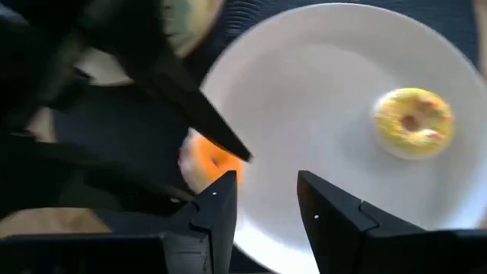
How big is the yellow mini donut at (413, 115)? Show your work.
Physical size ≈ 4.6 cm
Edge pixels: (413, 88), (413, 158)
Apparent size = 158 - 88 = 70 px
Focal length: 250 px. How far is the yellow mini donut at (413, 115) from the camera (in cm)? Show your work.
Distance from the camera = focal length * physical size / apparent size = 250 * 4.6 / 70 = 16.4 cm
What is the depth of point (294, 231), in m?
0.17
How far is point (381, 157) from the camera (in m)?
0.17
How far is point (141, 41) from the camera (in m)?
0.09
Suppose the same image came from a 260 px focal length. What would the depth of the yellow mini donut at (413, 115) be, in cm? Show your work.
Distance from the camera = focal length * physical size / apparent size = 260 * 4.6 / 70 = 17.1 cm
